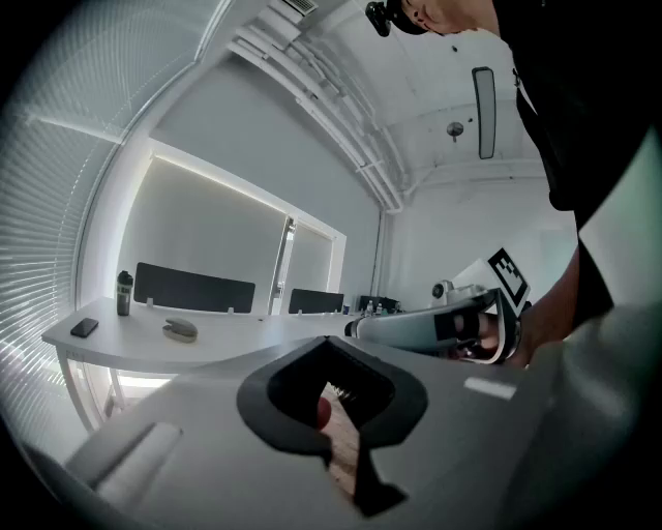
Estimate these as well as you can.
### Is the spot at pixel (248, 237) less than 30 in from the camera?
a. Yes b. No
b. No

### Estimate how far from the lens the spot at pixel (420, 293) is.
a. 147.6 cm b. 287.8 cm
b. 287.8 cm

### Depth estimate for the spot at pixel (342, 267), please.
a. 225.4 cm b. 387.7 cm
a. 225.4 cm

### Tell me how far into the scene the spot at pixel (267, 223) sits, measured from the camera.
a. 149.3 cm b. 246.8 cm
a. 149.3 cm

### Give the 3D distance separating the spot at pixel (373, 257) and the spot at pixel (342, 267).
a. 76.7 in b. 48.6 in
b. 48.6 in

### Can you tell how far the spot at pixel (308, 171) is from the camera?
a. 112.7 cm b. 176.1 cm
b. 176.1 cm

